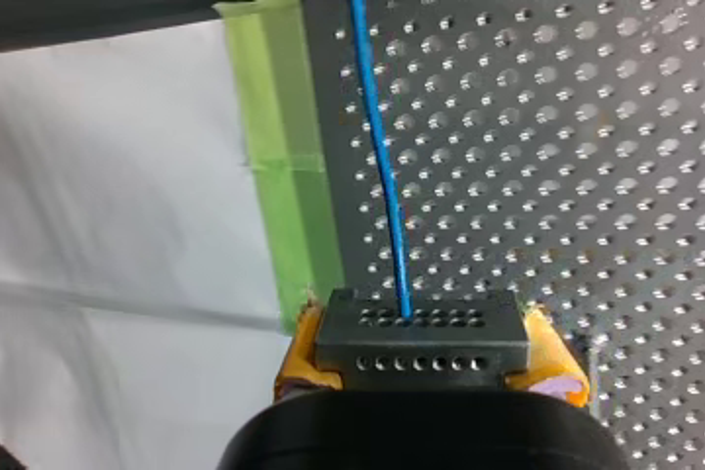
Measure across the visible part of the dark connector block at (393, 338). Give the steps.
Actual span ~ 4.3 cm
Endpoints: (316, 338), (525, 338)
Apparent span = 525 - 316 = 209 px
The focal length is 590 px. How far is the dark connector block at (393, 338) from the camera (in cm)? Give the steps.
Distance from the camera = focal length * actual span / apparent span = 590 * 4.3 / 209 = 12.1 cm
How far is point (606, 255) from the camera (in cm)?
32.8
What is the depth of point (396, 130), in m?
0.337
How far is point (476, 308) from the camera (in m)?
0.129
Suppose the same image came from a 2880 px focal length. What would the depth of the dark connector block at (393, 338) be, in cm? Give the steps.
Distance from the camera = focal length * actual span / apparent span = 2880 * 4.3 / 209 = 59.3 cm
